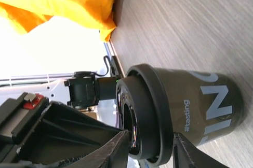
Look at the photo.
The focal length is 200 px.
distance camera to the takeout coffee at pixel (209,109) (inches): 6.5
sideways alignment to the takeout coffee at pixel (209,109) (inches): right: 1.9
